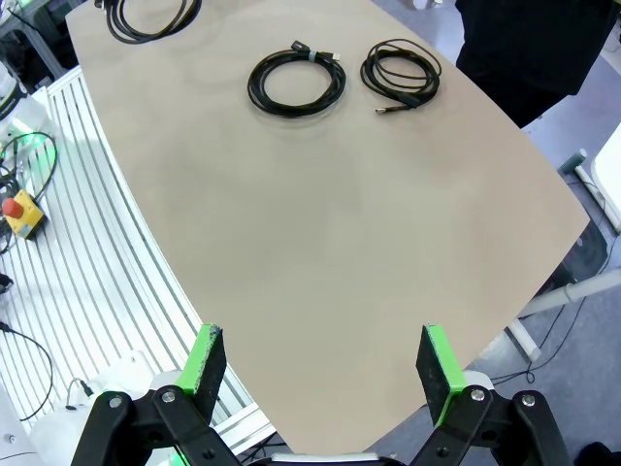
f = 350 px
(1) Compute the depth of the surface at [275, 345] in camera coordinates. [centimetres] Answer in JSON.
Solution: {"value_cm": 41.2}
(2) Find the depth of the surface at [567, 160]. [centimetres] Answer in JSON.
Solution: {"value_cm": 159.0}
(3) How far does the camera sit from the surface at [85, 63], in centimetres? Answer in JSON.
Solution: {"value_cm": 57.0}
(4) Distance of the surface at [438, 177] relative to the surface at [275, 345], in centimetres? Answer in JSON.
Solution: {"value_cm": 33.0}
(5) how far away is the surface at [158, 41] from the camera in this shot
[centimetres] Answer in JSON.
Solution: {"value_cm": 58.1}
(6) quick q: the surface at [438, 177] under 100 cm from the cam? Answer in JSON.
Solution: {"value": true}
